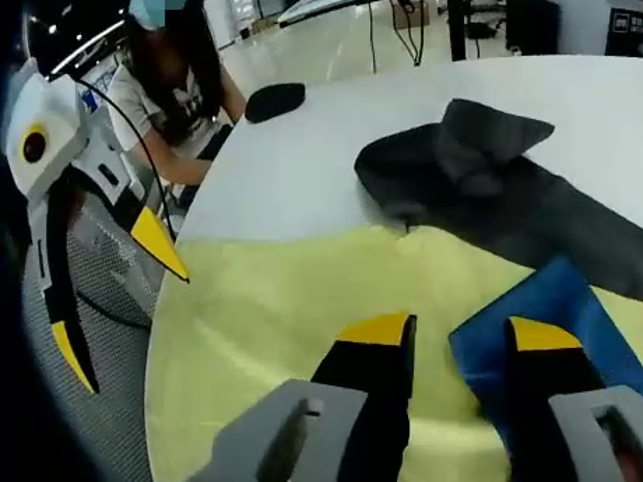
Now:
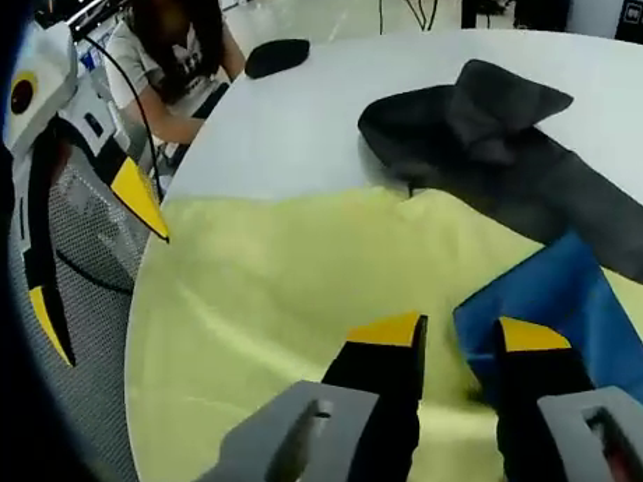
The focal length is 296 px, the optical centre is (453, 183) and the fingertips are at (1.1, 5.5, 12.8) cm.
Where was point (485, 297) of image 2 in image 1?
[479, 322]
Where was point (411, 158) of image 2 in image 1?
[404, 198]
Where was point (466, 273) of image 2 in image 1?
[459, 301]
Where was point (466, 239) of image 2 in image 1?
[459, 270]
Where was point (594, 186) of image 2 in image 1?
[583, 209]
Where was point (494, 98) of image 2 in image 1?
[478, 134]
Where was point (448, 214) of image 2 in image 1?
[441, 248]
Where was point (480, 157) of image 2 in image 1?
[469, 191]
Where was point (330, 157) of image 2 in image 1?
[329, 199]
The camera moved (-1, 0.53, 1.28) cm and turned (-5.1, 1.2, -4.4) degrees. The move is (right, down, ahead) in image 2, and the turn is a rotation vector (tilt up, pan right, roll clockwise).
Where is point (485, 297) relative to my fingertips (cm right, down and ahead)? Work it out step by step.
In image 1: (479, 322)
Lens distortion: small
Corrected for the turn = (479, 322) rotated by (5.1, -1.2, 4.4) degrees = (463, 292)
Shift in x = 463 - 485 = -22 px
Pixels from centre = 463 - 453 = 10 px
Depth = (focal length · move right - pixels from centre · move ahead) / shift = (296 · (-1) - 10 · 1.28) / (-22) = (-296 - 12.8) / (-22) = -308.8 / (-22) = 14.0 cm
Right of the camera ≈ 1.6 cm
Down from the camera ≈ 5.7 cm
From the fingertips = (right, down, depth) - fingertips = (1.6, 5.7, 14.0) - (1.1, 5.5, 12.8) = (0.5, 0.2, 1.2) cm
If I closed now, would that point be between the fingertips? maybe
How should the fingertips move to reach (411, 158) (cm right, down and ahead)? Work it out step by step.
In image 1: (404, 198)
Lens distortion: small
Corrected for the turn = (404, 198) rotated by (5.1, -1.2, 4.4) degrees = (398, 168)
Shift in x = 398 - 411 = -13 px
Pixels from centre = 398 - 453 = -55 px
Depth = (focal length · move right - pixels from centre · move ahead) / shift = (296 · (-1) - (-55) · 1.28) / (-13) = (-296 - (-70.4)) / (-13) = -225.6 / (-13) = 17.4 cm
Right of the camera = (x - centre x) · depth / focal length = (411 - 453) · 17.4 / 296 = -2.5 cm
Down from the camera = (y - centre y) · depth / focal length = (158 - 183) · 17.4 / 296 = -1.5 cm
From the fingertips = (right, down, depth) - fingertips = (-2.5, -1.5, 17.4) - (1.1, 5.5, 12.8) = (-3.6, -7.0, 4.6) cm
If I closed now, would that point be between the fingertips? no
